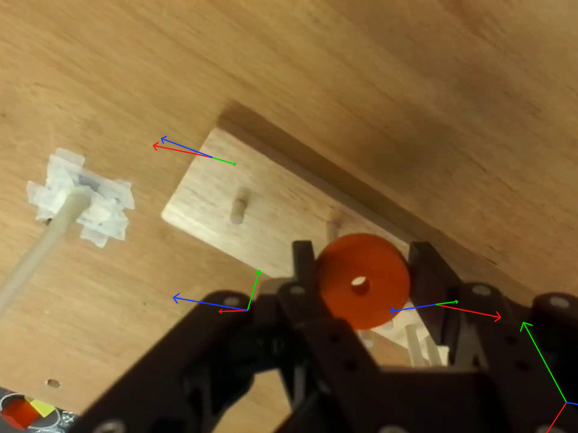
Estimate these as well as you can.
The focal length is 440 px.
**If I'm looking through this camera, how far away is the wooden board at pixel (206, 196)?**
19.1 cm

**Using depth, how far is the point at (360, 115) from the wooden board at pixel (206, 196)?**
7.3 cm

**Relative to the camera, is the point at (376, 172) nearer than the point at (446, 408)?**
no

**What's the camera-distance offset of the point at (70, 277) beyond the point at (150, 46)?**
6.5 cm

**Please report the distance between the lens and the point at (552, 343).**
11.6 cm

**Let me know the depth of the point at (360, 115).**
18.1 cm

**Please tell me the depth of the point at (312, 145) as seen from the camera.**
18.9 cm

